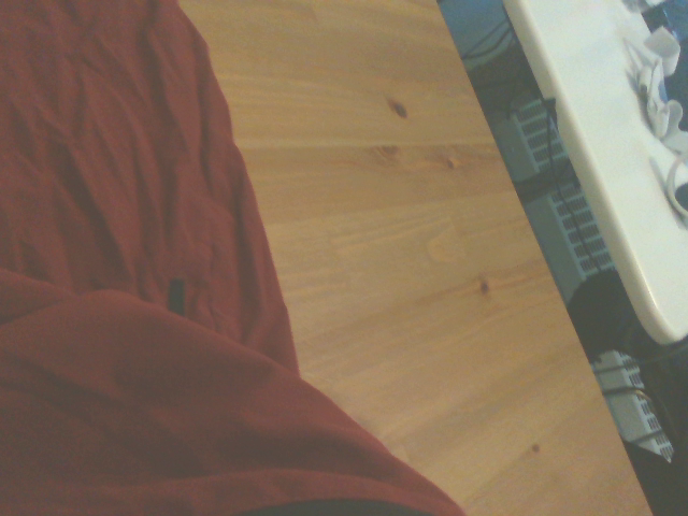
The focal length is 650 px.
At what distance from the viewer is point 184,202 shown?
0.302 metres

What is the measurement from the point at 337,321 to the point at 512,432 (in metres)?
0.163

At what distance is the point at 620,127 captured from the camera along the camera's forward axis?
76.5 cm

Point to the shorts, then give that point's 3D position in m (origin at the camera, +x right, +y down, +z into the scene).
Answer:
(108, 269), at (-0.095, 0.001, 0.267)

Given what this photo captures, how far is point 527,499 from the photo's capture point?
42.3 cm

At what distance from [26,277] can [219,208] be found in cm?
10.4

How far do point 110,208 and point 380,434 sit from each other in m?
0.182

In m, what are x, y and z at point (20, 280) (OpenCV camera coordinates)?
(-0.114, 0.005, 0.235)

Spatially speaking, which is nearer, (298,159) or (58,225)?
(58,225)

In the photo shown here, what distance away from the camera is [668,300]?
2.258 feet

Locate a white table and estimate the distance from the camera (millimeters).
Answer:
[602,140], 720 millimeters

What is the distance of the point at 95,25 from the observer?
0.304 m

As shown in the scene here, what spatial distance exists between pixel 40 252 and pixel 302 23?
0.870 ft

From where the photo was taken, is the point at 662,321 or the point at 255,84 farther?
the point at 662,321

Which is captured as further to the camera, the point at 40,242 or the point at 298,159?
the point at 298,159

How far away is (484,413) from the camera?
42.5 cm

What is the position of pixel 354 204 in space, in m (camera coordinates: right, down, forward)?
(0.008, -0.038, 0.408)

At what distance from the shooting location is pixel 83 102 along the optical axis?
0.288m

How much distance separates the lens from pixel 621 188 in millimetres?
710
